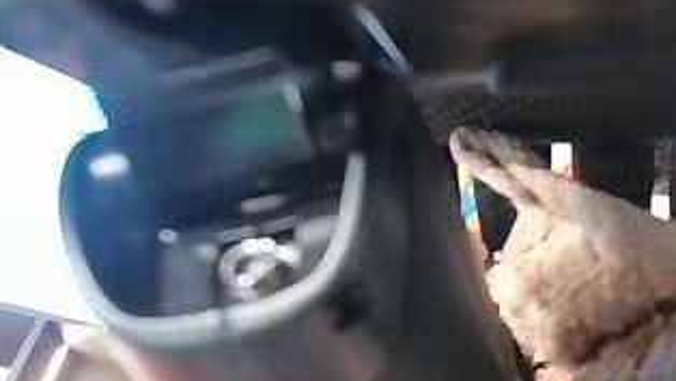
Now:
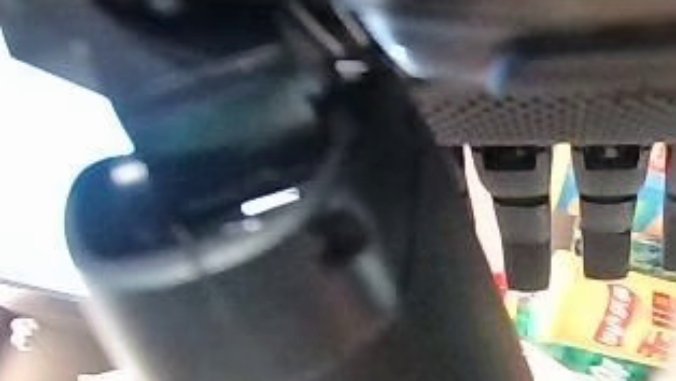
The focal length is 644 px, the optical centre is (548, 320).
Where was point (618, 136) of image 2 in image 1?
on the gripper
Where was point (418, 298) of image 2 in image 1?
on the gripper
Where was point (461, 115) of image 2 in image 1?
on the gripper
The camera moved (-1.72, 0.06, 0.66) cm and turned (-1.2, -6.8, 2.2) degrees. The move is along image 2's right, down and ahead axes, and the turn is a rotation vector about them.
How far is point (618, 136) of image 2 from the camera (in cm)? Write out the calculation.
In image 1: it moves with the camera, so can't triangulate
Depth ≈ 7.9 cm
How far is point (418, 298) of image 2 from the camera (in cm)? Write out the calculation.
In image 1: it moves with the camera, so can't triangulate
Depth ≈ 5.3 cm
